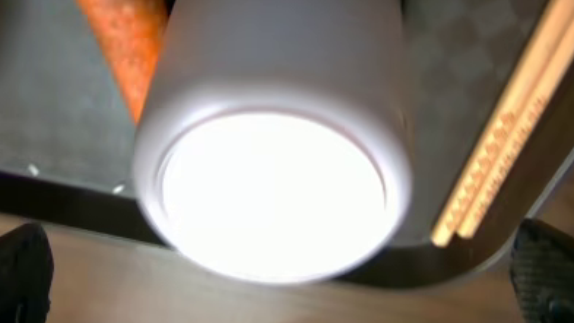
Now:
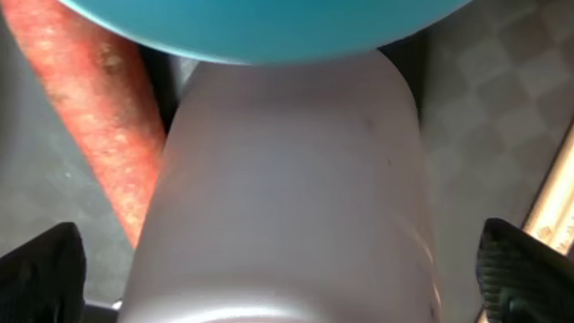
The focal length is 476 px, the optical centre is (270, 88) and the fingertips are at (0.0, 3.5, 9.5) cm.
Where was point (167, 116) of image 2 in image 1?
[169, 0]
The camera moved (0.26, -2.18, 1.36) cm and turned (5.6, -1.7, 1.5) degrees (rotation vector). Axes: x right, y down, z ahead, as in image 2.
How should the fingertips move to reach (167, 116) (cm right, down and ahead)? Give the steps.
Same point in image 1: (169, 0)
Lens distortion: small
Corrected for the turn = (169, 0) rotated by (-5.6, 1.7, -1.5) degrees = (183, 50)
Shift in y = 50 - 116 = -66 px
Pixels from centre = 50 - 88 = -38 px
Depth = (focal length * move down - pixels from centre * move ahead) / shift = (476 * (-2.18) - (-38) * 1.36) / (-66) = (-1037.68 - (-51.68)) / (-66) = -986 / (-66) = 14.9 cm
Right of the camera = (x - centre x) * depth / focal length = (167 - 270) * 14.9 / 476 = -3.2 cm
Down from the camera = (y - centre y) * depth / focal length = (116 - 88) * 14.9 / 476 = 0.9 cm
From the fingertips = (right, down, depth) - fingertips = (-3.2, 0.9, 14.9) - (0.0, 3.5, 9.5) = (-3.2, -2.6, 5.4) cm
Between the fingers? no
